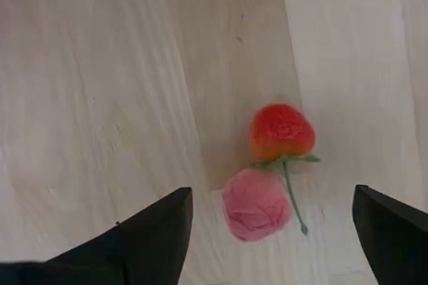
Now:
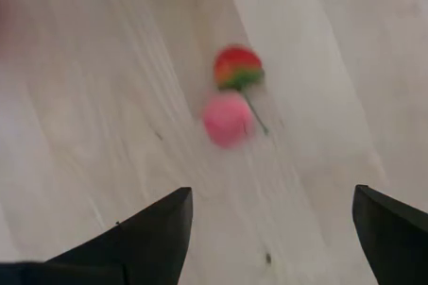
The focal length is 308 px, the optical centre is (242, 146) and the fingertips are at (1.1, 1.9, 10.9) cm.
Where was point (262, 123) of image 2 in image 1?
[301, 218]
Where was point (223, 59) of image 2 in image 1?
[266, 127]
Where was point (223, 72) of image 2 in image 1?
[263, 143]
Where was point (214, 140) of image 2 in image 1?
[234, 225]
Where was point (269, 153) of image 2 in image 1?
[301, 251]
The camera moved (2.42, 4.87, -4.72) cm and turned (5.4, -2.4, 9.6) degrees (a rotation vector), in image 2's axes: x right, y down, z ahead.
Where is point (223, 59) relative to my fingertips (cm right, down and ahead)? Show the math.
Same point in image 1: (266, 127)
Lens distortion: small
Without the rotation = (266, 127) rotated by (-5.4, 2.4, -9.6) degrees = (278, 151)
Shift in y = 151 - 59 = 92 px
Pixels from centre = 151 - 146 = 5 px
Depth = (focal length × move down - pixels from centre × move ahead) / shift = (308 × 4.87 - 5 × (-4.72)) / 92 = (1499.96 - (-23.6)) / 92 = 1523.56 / 92 = 16.6 cm
Right of the camera = (x - centre x) × depth / focal length = (223 - 242) × 16.6 / 308 = -1.0 cm
Down from the camera = (y - centre y) × depth / focal length = (59 - 146) × 16.6 / 308 = -4.7 cm
From the fingertips = (right, down, depth) - fingertips = (-1.0, -4.7, 16.6) - (1.1, 1.9, 10.9) = (-2.1, -6.6, 5.7) cm
Between the fingers? no
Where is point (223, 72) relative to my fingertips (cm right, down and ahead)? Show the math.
Same point in image 1: (263, 143)
Lens distortion: small
Without the rotation = (263, 143) rotated by (-5.4, 2.4, -9.6) degrees = (278, 167)
Shift in y = 167 - 72 = 95 px
Pixels from centre = 167 - 146 = 21 px
Depth = (focal length × move down - pixels from centre × move ahead) / shift = (308 × 4.87 - 21 × (-4.72)) / 95 = (1499.96 - (-99.12)) / 95 = 1599.08 / 95 = 16.8 cm
Right of the camera = (x - centre x) × depth / focal length = (223 - 242) × 16.8 / 308 = -1.0 cm
Down from the camera = (y - centre y) × depth / focal length = (72 - 146) × 16.8 / 308 = -4.0 cm
From the fingertips = (right, down, depth) - fingertips = (-1.0, -4.0, 16.8) - (1.1, 1.9, 10.9) = (-2.1, -5.9, 5.9) cm
Between the fingers? no
